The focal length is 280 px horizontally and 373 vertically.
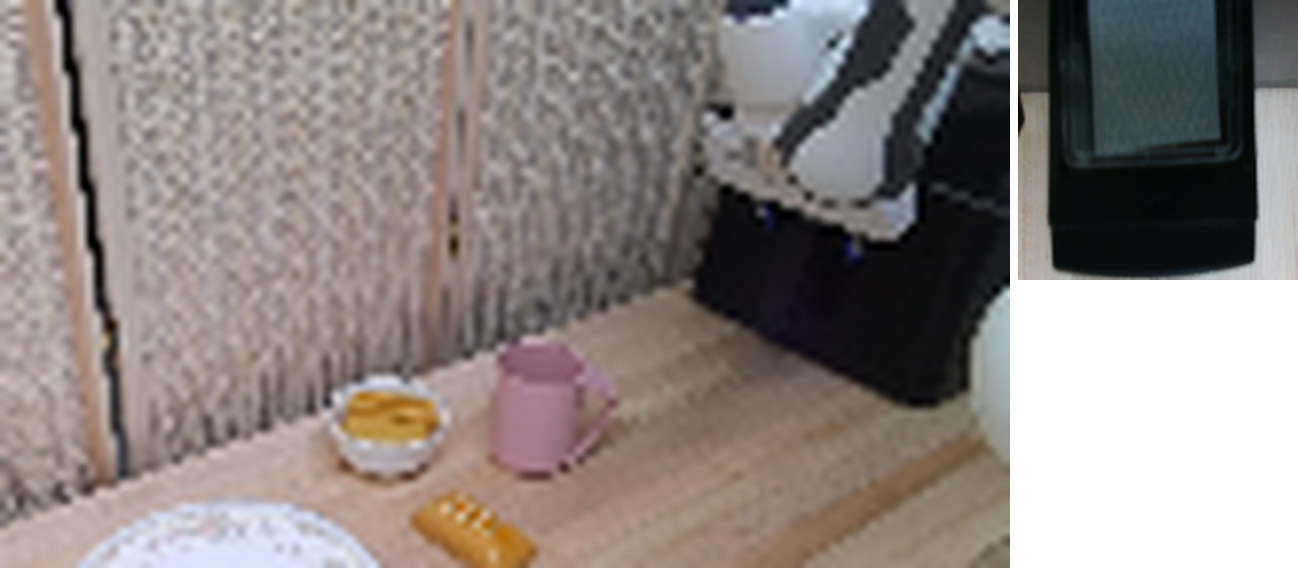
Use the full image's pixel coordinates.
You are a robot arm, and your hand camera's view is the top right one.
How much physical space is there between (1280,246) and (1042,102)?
19.0 centimetres

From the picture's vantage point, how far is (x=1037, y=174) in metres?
0.21

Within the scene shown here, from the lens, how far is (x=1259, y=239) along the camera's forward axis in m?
0.21

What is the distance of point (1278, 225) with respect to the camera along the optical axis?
0.690ft

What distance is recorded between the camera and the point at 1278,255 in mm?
210

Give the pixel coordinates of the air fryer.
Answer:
[1153,214]

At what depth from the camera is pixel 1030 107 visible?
0.21m

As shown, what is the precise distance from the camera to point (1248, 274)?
20.8cm

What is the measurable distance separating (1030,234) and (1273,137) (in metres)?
0.18

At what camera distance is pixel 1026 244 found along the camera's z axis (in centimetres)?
20.6

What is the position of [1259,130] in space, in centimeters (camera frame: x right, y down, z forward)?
(7.5, -0.5, 21.3)

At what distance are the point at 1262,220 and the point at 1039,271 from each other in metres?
0.16

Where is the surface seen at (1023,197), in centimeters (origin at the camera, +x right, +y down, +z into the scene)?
(-9.6, 3.1, 20.7)

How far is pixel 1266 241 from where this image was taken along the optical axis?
0.688 ft
